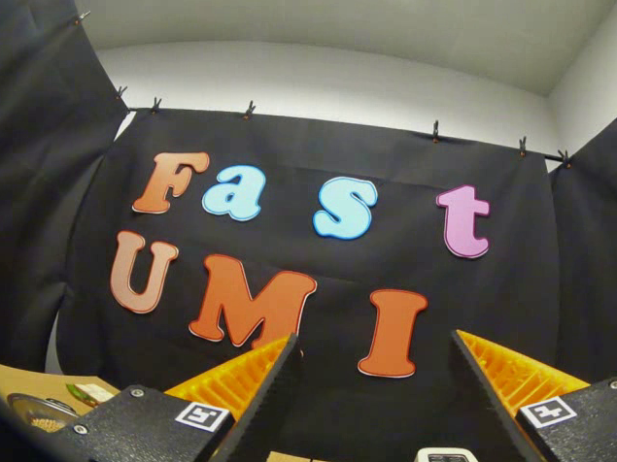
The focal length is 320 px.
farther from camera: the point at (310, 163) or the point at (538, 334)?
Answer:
point at (310, 163)
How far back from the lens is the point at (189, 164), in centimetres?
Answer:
103
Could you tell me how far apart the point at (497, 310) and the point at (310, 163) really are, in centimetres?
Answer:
74
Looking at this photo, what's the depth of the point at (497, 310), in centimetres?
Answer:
74
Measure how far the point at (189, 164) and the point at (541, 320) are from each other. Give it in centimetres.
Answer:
124
